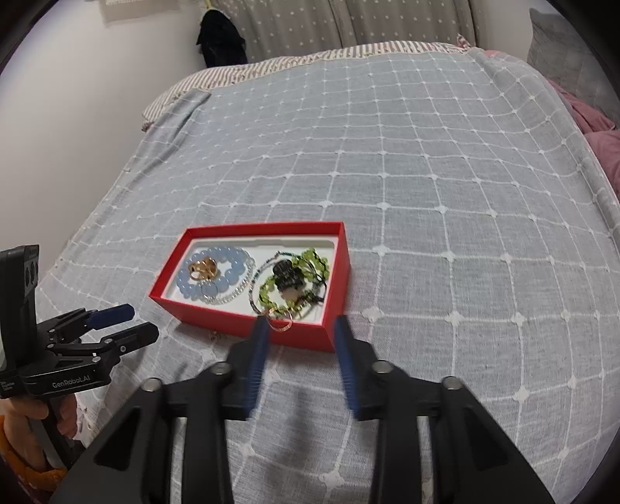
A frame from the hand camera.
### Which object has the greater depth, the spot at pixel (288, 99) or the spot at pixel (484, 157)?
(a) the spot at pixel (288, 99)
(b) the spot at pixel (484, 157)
(a) the spot at pixel (288, 99)

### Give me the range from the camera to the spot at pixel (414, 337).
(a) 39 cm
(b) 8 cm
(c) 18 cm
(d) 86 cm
(c) 18 cm

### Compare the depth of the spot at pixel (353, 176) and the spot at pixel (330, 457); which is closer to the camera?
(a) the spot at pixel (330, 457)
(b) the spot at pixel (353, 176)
(a) the spot at pixel (330, 457)

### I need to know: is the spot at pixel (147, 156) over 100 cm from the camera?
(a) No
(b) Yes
(a) No

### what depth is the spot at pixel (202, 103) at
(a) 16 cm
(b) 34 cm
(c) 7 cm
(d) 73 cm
(d) 73 cm

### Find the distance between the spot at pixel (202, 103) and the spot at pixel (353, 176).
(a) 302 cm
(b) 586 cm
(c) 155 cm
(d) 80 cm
(d) 80 cm

